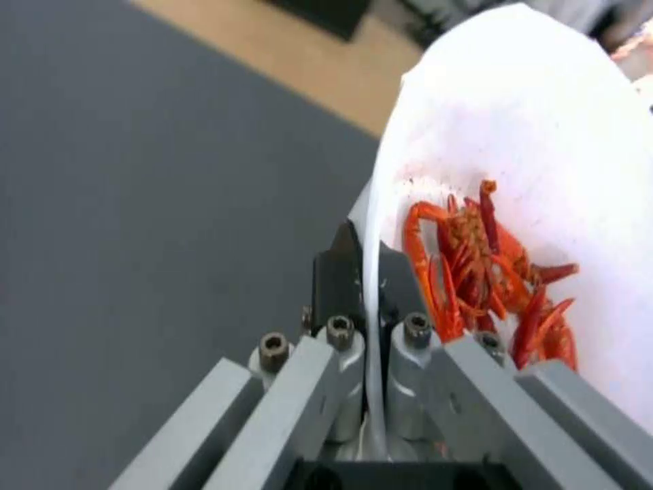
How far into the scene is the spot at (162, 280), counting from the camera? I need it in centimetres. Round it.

Approx. 29 cm.

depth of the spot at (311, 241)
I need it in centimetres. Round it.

Approx. 40 cm.

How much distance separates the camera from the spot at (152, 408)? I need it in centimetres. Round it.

Approx. 25 cm.

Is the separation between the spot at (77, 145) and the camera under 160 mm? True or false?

False.

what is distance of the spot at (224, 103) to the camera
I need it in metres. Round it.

Approx. 0.40 m.

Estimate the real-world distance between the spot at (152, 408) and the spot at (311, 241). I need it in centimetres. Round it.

Approx. 21 cm.

